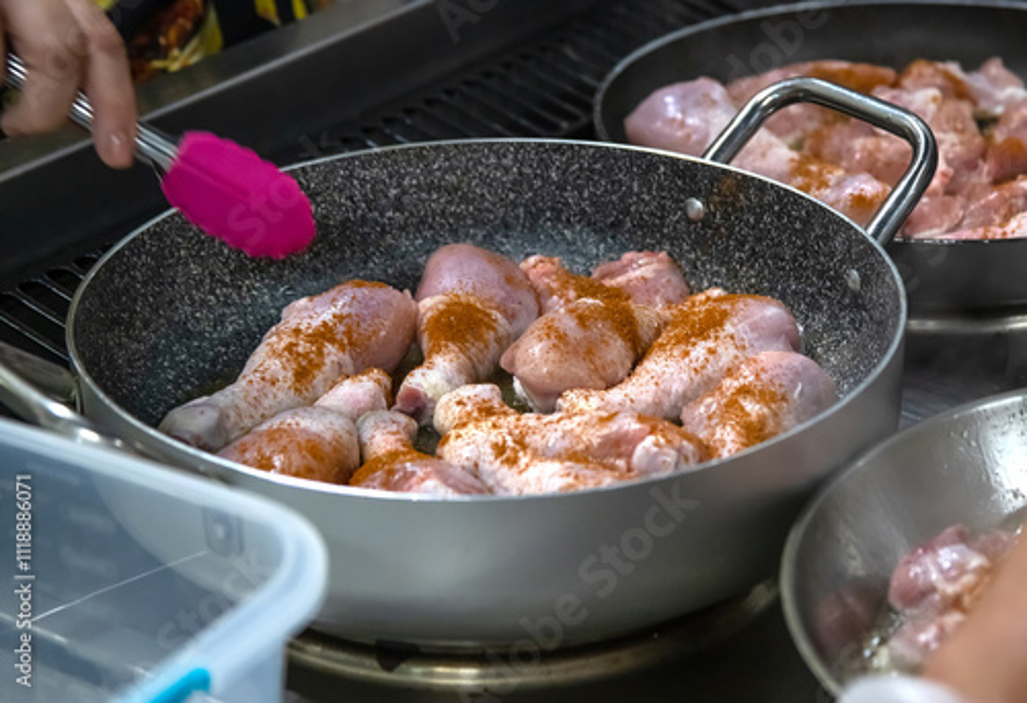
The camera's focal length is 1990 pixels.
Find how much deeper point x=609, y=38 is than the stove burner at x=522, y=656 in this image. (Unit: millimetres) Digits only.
546

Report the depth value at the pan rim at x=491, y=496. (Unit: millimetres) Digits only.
791

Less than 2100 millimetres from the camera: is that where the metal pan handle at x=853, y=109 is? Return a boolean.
true

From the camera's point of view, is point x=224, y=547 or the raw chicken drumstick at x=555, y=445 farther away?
raw chicken drumstick at x=555, y=445

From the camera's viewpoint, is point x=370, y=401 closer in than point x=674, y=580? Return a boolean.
false

